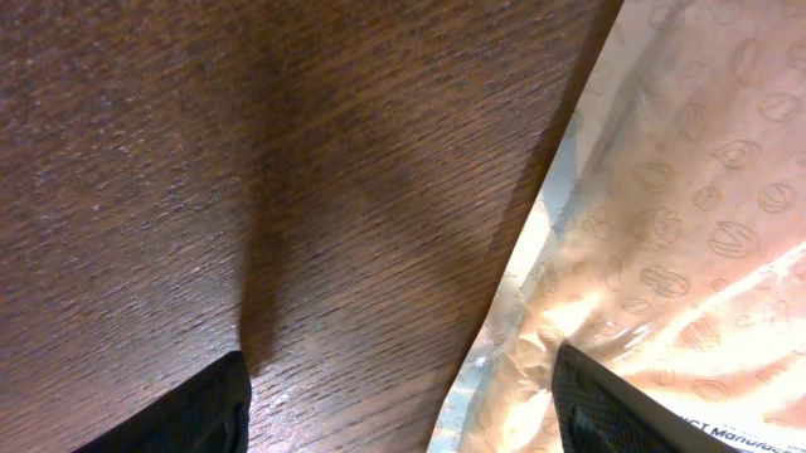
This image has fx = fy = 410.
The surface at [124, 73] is 0.0 centimeters above the table.
